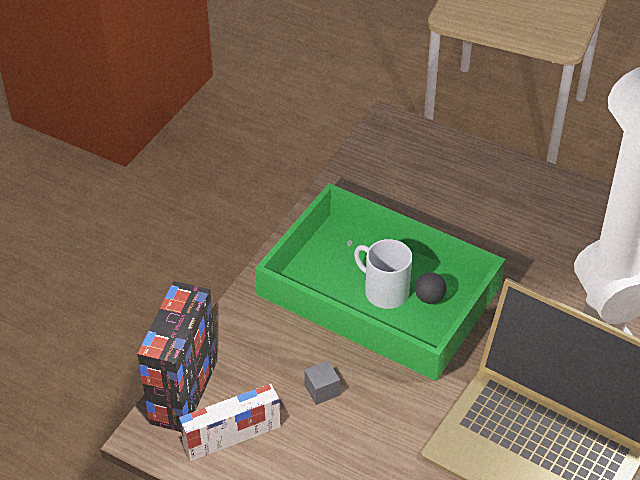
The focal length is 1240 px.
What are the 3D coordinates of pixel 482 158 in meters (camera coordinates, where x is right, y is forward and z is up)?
(0.337, 2.569, 0.169)

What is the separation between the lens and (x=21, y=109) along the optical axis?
12.342 ft

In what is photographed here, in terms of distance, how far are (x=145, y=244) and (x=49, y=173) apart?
0.42 metres

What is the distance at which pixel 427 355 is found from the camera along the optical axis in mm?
2148

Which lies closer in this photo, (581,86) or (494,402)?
(494,402)

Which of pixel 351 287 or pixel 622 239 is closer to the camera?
pixel 622 239

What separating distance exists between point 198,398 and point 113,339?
1.16 m

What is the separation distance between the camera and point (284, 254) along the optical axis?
2332 millimetres

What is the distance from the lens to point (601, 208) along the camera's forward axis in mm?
2471

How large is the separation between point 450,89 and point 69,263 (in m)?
1.33

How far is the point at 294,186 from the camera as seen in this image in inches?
143.16

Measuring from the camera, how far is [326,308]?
222.3cm

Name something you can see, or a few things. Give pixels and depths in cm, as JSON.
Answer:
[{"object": "box", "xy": [230, 422], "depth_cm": 204.5}, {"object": "cube", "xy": [322, 382], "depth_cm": 212.6}]

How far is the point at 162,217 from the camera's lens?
11.653 feet

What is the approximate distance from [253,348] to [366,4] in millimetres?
2250

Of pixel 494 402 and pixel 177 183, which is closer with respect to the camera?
pixel 494 402

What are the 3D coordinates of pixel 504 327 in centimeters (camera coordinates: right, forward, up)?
(31.6, 212.3, -15.0)

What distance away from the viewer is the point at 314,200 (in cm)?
238.3
